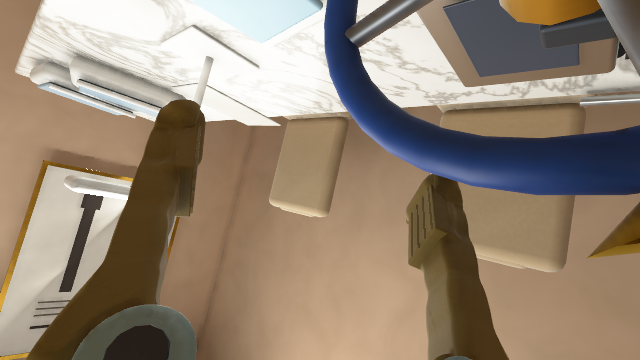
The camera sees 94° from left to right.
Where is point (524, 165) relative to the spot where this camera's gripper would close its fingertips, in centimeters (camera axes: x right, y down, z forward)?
(5.6, 0.3, -5.6)

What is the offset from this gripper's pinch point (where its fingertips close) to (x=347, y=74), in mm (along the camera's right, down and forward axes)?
(14, -38, -7)

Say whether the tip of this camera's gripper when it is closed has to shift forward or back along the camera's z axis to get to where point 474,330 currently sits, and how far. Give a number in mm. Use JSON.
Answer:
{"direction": "back", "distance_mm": 59}

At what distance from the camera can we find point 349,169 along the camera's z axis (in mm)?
2357

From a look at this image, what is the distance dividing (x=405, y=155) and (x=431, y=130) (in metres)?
0.012

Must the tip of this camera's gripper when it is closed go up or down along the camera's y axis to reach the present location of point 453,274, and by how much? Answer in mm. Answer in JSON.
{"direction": "down", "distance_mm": 36}

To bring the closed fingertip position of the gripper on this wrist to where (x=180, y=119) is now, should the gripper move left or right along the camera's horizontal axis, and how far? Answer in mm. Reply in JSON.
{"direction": "left", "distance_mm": 48}

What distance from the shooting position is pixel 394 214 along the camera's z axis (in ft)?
6.651

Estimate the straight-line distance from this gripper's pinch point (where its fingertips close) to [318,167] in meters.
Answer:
1.548

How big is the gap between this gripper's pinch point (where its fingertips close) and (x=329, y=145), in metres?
1.543

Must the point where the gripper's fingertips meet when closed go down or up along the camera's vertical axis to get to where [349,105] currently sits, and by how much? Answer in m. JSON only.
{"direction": "up", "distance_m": 0.024}

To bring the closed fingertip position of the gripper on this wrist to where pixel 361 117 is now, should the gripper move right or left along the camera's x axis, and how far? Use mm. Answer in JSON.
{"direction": "right", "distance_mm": 18}

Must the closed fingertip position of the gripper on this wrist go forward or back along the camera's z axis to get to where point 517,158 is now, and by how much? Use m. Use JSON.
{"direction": "back", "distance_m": 0.055}

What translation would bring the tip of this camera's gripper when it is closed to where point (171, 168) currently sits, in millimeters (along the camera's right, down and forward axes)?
(-42, 3, -46)

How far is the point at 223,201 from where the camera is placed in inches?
124.26

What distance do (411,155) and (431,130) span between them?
10 mm

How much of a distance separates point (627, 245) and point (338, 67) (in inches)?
4.30

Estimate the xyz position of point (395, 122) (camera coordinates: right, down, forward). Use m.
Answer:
(0.027, -0.021, 0.108)

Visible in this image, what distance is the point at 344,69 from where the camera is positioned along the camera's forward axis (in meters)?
0.131

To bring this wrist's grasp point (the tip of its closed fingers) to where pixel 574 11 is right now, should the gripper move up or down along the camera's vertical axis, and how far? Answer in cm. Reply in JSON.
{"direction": "up", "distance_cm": 5.4}
